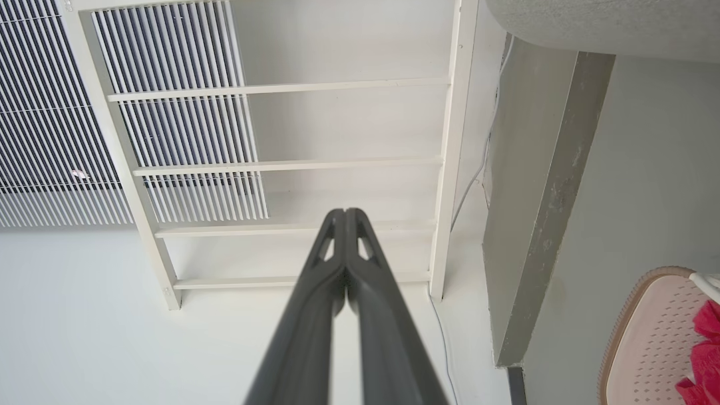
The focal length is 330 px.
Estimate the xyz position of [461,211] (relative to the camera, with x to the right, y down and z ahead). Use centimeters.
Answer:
(33.5, 2.8, 109.1)

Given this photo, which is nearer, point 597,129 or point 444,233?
point 597,129

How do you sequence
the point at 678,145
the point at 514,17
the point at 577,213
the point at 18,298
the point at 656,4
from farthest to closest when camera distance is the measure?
the point at 18,298 > the point at 577,213 > the point at 678,145 > the point at 514,17 > the point at 656,4

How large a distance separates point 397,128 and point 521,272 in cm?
52.1

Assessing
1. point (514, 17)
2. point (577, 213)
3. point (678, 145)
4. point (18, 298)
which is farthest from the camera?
point (18, 298)

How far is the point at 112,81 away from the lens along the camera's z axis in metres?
0.710

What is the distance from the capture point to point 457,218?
42.54 inches

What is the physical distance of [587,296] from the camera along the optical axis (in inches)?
26.95

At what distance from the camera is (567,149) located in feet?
2.145

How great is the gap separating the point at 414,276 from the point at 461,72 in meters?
0.585

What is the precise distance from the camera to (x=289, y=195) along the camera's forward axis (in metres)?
1.089

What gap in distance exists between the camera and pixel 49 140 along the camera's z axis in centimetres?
88.1

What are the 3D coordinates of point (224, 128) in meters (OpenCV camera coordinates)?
(-0.331, -0.183, 0.775)

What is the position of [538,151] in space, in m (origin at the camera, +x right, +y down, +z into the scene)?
(0.381, -0.109, 0.709)

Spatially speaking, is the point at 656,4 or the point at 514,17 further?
the point at 514,17

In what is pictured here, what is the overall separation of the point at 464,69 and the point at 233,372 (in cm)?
101.4

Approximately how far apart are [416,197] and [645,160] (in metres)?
0.628

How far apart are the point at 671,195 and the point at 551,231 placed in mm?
269

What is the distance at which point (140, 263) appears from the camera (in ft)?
3.393

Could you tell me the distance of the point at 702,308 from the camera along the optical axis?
0.402m

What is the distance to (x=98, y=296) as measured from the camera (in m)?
0.994

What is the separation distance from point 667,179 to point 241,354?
3.462 feet

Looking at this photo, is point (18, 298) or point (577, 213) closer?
point (577, 213)
